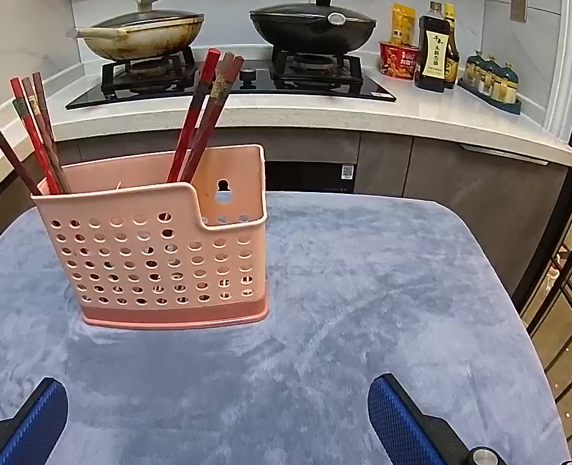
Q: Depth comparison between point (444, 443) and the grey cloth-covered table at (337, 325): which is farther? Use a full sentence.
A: Comparing the grey cloth-covered table at (337, 325) and point (444, 443), the more distant object is the grey cloth-covered table at (337, 325).
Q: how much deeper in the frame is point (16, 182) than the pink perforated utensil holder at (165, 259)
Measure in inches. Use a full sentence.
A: Point (16, 182) is farther from the camera than the pink perforated utensil holder at (165, 259) by 11.7 in.
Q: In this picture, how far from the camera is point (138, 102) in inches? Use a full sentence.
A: As far as I can tell, point (138, 102) is 28.6 in from the camera.
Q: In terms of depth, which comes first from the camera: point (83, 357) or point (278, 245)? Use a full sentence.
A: The nearer to the camera, of point (83, 357) and point (278, 245), is point (83, 357).
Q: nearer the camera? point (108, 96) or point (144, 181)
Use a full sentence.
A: Comparing point (108, 96) with point (144, 181), the nearer to the camera is point (144, 181).
